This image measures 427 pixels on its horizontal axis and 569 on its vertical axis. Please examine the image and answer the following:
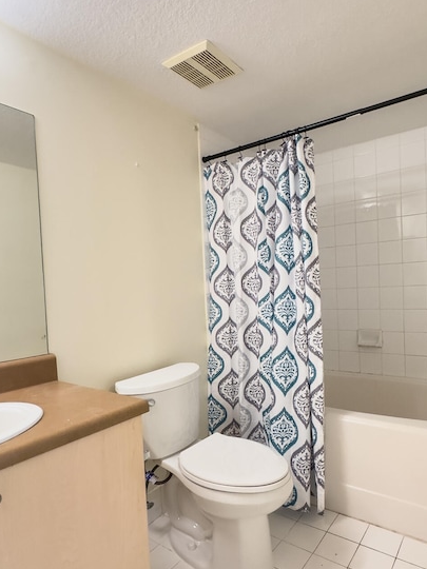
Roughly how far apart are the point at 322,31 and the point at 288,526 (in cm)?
213

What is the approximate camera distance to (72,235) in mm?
1523

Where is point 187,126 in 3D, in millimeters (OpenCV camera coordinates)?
(-128, -871, 2044)

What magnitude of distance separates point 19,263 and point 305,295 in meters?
1.16

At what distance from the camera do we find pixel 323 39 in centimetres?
141

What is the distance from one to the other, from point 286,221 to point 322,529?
1456 millimetres

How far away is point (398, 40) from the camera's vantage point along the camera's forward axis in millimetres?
1398

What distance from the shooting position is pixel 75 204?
154 centimetres

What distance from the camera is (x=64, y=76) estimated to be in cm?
156

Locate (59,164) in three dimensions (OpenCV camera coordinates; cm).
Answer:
(-59, -47, 151)

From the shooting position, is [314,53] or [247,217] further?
[247,217]

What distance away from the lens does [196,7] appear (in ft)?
4.18

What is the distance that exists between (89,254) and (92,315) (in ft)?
0.85

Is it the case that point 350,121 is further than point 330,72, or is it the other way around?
point 350,121

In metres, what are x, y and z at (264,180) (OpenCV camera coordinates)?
(0.26, -0.51, 1.76)

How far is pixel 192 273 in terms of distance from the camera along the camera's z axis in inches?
80.0

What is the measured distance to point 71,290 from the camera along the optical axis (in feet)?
4.94

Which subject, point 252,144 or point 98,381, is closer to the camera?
point 98,381

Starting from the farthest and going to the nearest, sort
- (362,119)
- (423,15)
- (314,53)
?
(362,119) → (314,53) → (423,15)

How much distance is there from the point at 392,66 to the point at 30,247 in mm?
1731

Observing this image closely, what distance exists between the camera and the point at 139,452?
3.48ft

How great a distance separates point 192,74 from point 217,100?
0.88 feet

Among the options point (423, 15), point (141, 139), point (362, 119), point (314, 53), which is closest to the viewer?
point (423, 15)
